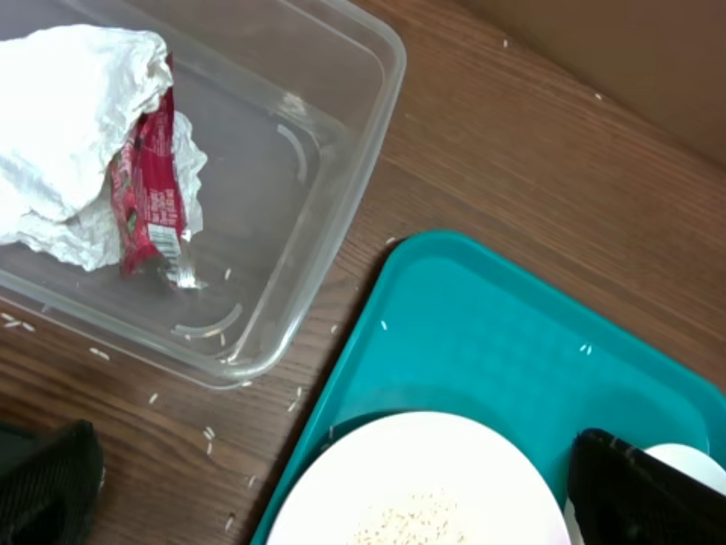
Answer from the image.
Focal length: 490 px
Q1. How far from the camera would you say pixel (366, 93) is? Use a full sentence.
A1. The estimated depth of pixel (366, 93) from the camera is 287 millimeters.

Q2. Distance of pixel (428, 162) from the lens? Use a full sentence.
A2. The depth of pixel (428, 162) is 359 millimeters.

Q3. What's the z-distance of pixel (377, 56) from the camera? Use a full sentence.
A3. The distance from the camera to pixel (377, 56) is 248 millimeters.

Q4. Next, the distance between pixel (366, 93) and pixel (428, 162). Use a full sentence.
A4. The straight-line distance between pixel (366, 93) and pixel (428, 162) is 88 millimeters.

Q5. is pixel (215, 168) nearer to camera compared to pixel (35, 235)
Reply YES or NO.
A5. NO

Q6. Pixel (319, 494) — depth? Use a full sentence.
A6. The camera is separated from pixel (319, 494) by 262 millimeters.

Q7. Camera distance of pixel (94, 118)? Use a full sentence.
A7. Seen from the camera, pixel (94, 118) lies at a depth of 231 millimeters.

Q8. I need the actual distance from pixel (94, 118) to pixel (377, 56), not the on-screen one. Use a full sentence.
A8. The actual distance between pixel (94, 118) and pixel (377, 56) is close to 143 millimeters.

